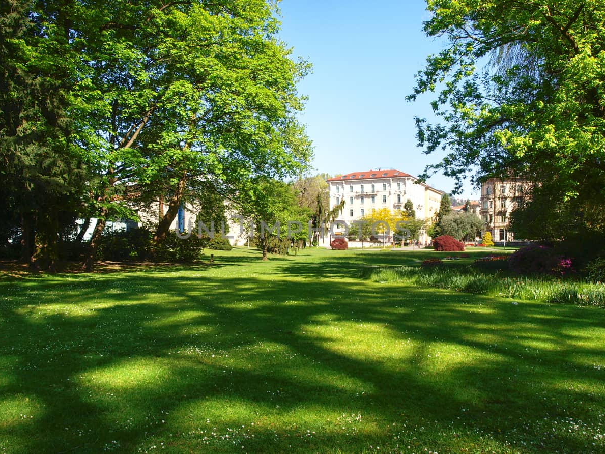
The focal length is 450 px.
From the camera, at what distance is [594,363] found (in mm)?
5945

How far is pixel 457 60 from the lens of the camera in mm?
15921

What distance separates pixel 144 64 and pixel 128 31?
6.16 ft

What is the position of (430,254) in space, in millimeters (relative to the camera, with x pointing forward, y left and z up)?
(41698, -11767, -2508)

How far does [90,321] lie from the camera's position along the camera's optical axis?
28.0 feet

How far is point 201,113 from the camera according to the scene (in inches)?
777

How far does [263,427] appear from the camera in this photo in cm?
394

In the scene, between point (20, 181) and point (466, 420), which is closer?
point (466, 420)

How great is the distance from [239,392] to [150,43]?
735 inches

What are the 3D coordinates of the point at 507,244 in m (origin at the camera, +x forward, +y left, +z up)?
(75.35, -33.81, -2.91)

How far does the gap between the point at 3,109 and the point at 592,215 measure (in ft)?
90.4

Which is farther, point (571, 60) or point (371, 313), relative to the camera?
point (571, 60)

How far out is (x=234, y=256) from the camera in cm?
3721

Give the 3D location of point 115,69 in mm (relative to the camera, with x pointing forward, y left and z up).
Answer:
(18629, 7834, 6574)

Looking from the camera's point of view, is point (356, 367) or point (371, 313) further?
point (371, 313)

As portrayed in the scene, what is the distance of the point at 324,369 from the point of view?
5.61m

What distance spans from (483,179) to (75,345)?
15806 millimetres

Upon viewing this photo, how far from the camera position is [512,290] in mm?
12808

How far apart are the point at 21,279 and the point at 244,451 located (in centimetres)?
1703

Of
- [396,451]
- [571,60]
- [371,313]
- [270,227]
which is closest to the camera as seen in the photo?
[396,451]

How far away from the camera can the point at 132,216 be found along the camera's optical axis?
1814cm

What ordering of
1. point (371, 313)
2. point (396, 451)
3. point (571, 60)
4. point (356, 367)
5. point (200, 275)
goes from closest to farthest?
point (396, 451) → point (356, 367) → point (371, 313) → point (571, 60) → point (200, 275)

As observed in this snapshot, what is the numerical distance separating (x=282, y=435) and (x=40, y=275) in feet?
57.9
